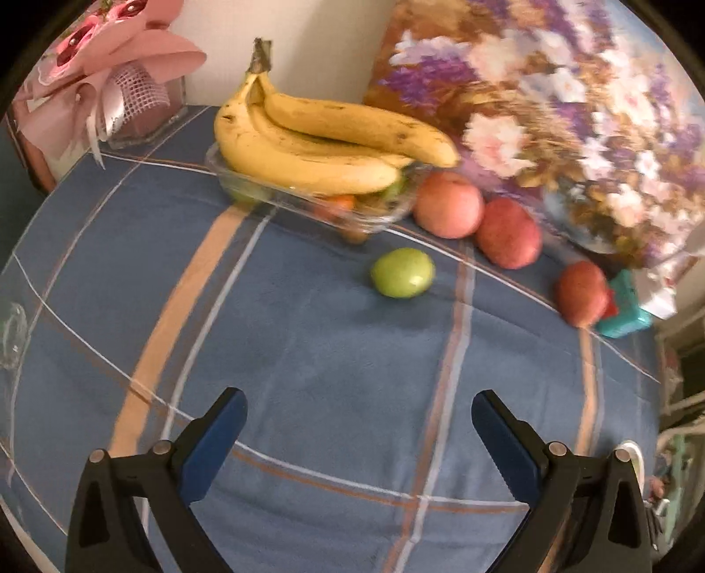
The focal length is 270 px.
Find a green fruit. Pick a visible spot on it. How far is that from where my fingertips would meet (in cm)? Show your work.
Where the fingertips would meet: pixel (355, 379), depth ≈ 13.1 cm
Green fruit: pixel (402, 272), depth ≈ 20.2 cm
Ahead = object depth - fingertip depth = 20.2 - 13.1 = 7.1 cm
Right of the fingertips ≈ 3.5 cm
Down from the fingertips ≈ -6.2 cm
Total distance = sqrt(ahead^2 + right^2 + down^2) = sqrt(7.1^2 + 3.5^2 + (-6.2)^2) = 10.1 cm
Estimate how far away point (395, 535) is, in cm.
14.8
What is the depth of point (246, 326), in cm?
18.9
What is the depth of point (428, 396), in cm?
19.7
